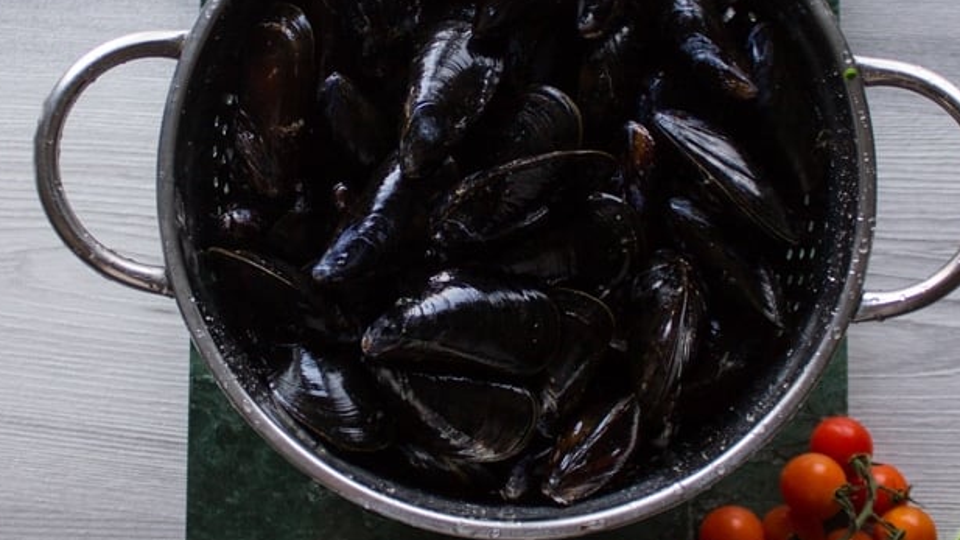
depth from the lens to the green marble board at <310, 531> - 64.1 cm
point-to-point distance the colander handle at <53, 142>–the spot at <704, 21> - 20.2 cm
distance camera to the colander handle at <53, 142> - 56.9 cm
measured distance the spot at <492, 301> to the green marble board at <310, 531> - 12.2 cm
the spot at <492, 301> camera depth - 57.3 cm
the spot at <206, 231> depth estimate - 58.5 cm
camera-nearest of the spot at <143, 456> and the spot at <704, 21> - The spot at <704, 21>
